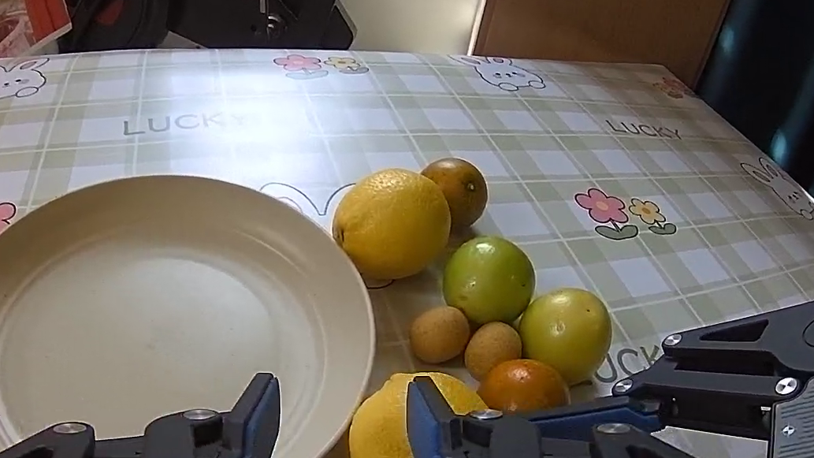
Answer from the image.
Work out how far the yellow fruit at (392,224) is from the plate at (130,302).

About 13.1 cm.

